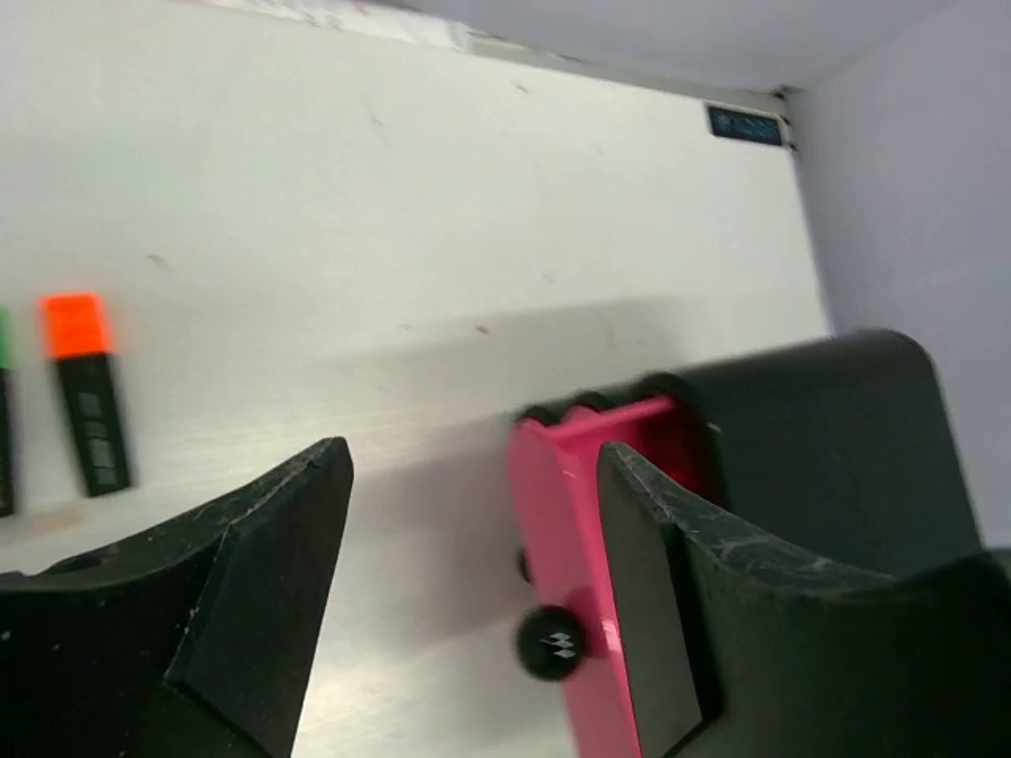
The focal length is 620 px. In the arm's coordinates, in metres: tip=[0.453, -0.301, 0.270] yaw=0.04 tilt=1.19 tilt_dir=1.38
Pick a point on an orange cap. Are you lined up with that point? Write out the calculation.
Orange cap: pixel (75, 322)
Where the gripper would land if it went straight down: (283, 503)
Error right in the picture ≈ -0.114 m
Error up in the picture ≈ 0.087 m
Picture right, in the arm's axes = (cos(yaw), sin(yaw)) = (cos(0.04), sin(0.04)) = (0.999, 0.040)
Picture up, in the arm's axes = (-sin(yaw), cos(yaw)) = (-0.040, 0.999)
Move = error right · picture right + error up · picture up = -0.114 · (0.999, 0.040) + 0.087 · (-0.040, 0.999) = (-0.117, 0.082) m
Goal = tip + move = (0.453, -0.301) + (-0.117, 0.082) = (0.336, -0.219) m
Distance to move = √((-0.117)² + 0.082²) = 0.143 m
Lined up (within 0.02 m)? 0.143 ≥ 0.02, so no
